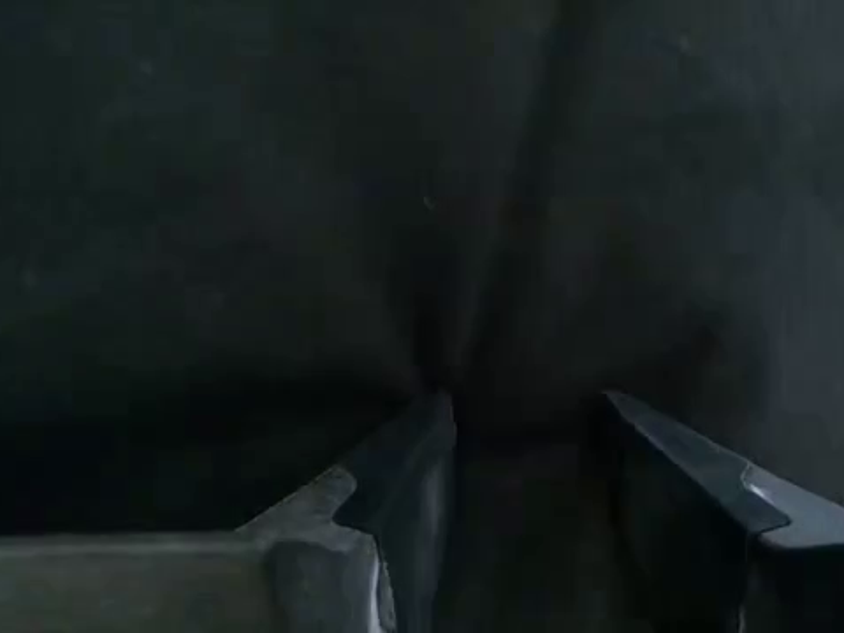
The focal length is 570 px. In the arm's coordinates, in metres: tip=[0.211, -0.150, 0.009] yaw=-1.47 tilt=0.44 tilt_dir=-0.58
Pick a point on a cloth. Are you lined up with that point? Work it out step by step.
Cloth: at (519, 431)
Spot straight below the gripper: (523, 421)
Error right in the image ≈ -0.001 m
Error up in the image ≈ -0.002 m
Image right, in the arm's axes = (cos(yaw), sin(yaw)) = (cos(-1.47), sin(-1.47)) = (0.101, -0.995)
Image up, in the arm's axes = (-sin(yaw), cos(yaw)) = (0.995, 0.101)
Move = error right × image right + error up × image up = -0.001 × (0.101, -0.995) + (-0.002) × (0.995, 0.101) = (-0.002, 0.001) m
Goal = tip + move = (0.211, -0.150) + (-0.002, 0.001) = (0.209, -0.149) m
Distance to move = √((-0.002)² + 0.001²) = 0.002 m
Lined up (within 0.02 m)? 0.002 < 0.02, so yes
